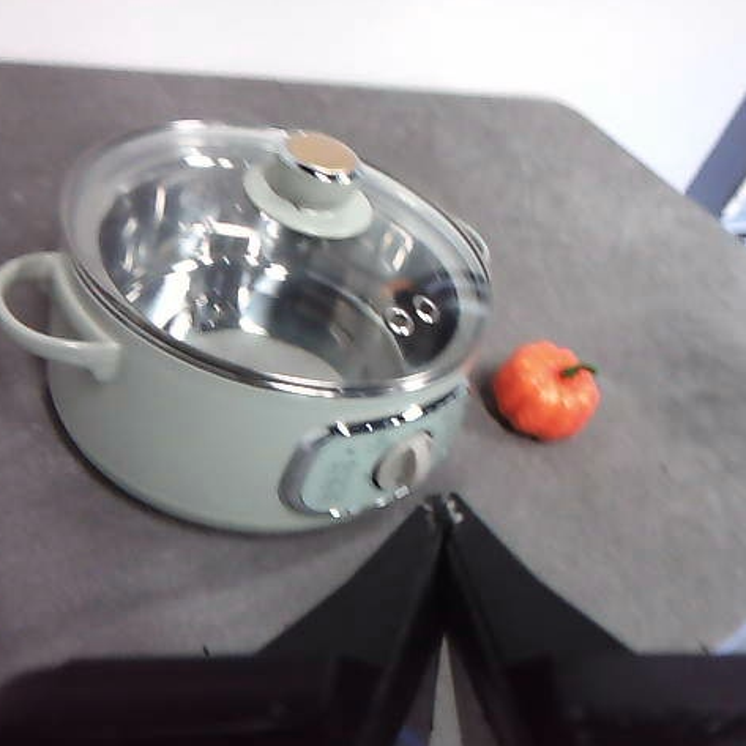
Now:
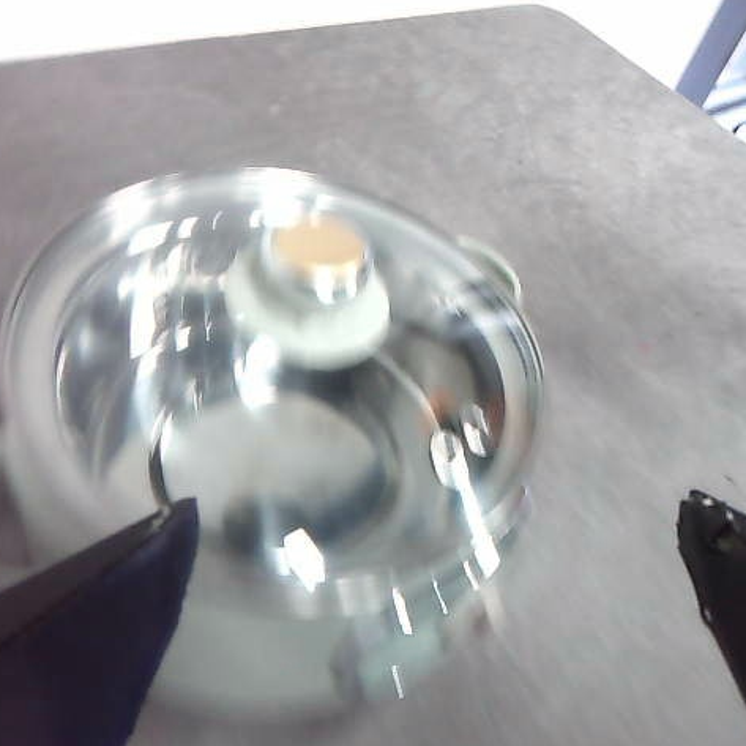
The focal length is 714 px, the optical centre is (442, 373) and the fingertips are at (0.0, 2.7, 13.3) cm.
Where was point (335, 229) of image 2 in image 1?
[333, 145]
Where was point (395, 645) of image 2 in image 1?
[337, 451]
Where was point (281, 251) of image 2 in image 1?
[291, 153]
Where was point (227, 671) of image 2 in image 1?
[203, 447]
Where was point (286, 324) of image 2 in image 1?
[288, 207]
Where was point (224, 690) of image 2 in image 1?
[198, 474]
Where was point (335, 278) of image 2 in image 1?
[331, 171]
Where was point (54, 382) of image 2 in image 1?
[99, 233]
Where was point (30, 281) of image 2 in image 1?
[94, 162]
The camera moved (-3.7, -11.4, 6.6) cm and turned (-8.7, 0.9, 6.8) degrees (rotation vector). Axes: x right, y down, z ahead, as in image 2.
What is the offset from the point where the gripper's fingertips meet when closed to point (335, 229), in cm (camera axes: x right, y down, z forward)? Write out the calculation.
Match in image 1: (333, 145)
Lens distortion: small
With the camera's turn undone = (333, 145) rotated by (8.7, -0.9, -6.8) degrees = (280, 34)
Shift in y = 34 - 229 = -195 px
Pixels from centre = 34 - 373 = -339 px
Depth = (focal length × move down - pixels from centre × move ahead) / shift = (714 × (-11.4) - (-339) × 6.6) / (-195) = (-8139.6 - (-2237.4)) / (-195) = -5902.2 / (-195) = 30.3 cm
Right of the camera = (x - centre x) × depth / focal length = (335 - 442) × 30.3 / 714 = -4.5 cm
Down from the camera = (y - centre y) × depth / focal length = (229 - 373) × 30.3 / 714 = -6.1 cm
From the fingertips = (right, down, depth) - fingertips = (-4.5, -6.1, 30.3) - (0.0, 2.7, 13.3) = (-4.5, -8.8, 17.0) cm
If I closed now, would that point be between the fingertips? no
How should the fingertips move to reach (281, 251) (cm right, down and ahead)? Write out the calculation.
Match in image 1: (291, 153)
Lens distortion: small
With the camera's turn undone = (291, 153) rotated by (8.7, -0.9, -6.8) degrees = (237, 49)
Shift in y = 49 - 251 = -202 px
Pixels from centre = 49 - 373 = -324 px
Depth = (focal length × move down - pixels from centre × move ahead) / shift = (714 × (-11.4) - (-324) × 6.6) / (-202) = (-8139.6 - (-2138.4)) / (-202) = -6001.2 / (-202) = 29.7 cm
Right of the camera = (x - centre x) × depth / focal length = (281 - 442) × 29.7 / 714 = -6.7 cm
Down from the camera = (y - centre y) × depth / focal length = (251 - 373) × 29.7 / 714 = -5.1 cm
From the fingertips = (right, down, depth) - fingertips = (-6.7, -5.1, 29.7) - (0.0, 2.7, 13.3) = (-6.7, -7.8, 16.4) cm
If I closed now, would that point be between the fingertips? no
